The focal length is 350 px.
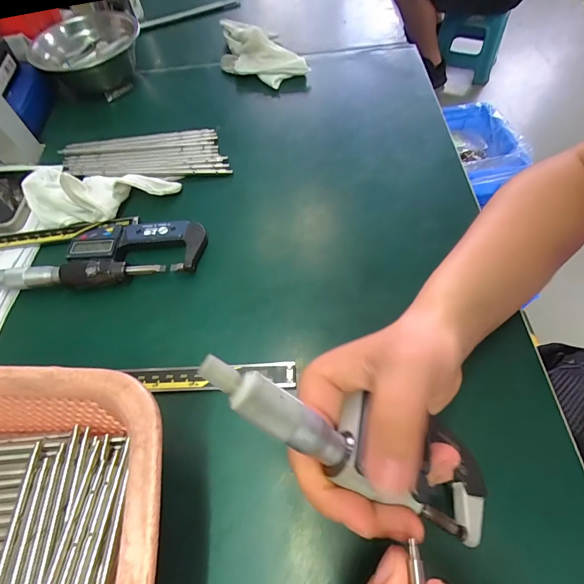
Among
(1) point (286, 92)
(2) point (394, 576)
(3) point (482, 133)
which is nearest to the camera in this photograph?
(2) point (394, 576)

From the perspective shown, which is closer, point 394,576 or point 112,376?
point 394,576

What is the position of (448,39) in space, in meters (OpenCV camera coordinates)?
(0.727, -1.170, 1.642)

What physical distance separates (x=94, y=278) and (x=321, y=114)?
0.948 ft

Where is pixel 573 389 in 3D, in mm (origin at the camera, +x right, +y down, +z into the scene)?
(256, 89, 322)

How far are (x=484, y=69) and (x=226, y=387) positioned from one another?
183.0cm

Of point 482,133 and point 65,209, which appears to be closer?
point 65,209

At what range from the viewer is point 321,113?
39.2 centimetres

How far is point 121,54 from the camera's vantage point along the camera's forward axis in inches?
15.63

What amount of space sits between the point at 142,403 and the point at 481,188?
3.249 feet

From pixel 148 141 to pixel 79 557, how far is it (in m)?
0.352

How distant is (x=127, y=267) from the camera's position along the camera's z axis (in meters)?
0.285

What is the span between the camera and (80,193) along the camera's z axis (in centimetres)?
31.1

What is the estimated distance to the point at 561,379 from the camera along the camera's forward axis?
33.4 cm

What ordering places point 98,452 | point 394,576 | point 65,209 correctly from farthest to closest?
point 65,209 → point 98,452 → point 394,576

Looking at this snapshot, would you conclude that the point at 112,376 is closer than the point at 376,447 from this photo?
No

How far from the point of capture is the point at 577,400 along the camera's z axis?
1.020 feet

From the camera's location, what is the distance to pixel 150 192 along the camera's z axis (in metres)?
0.326

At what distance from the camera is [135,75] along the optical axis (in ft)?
1.423

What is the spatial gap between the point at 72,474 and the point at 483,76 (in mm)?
1900

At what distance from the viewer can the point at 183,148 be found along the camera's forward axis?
0.359 meters

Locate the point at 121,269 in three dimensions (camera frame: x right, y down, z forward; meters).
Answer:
(-0.137, -0.018, 0.284)

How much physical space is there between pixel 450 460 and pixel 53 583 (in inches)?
7.83
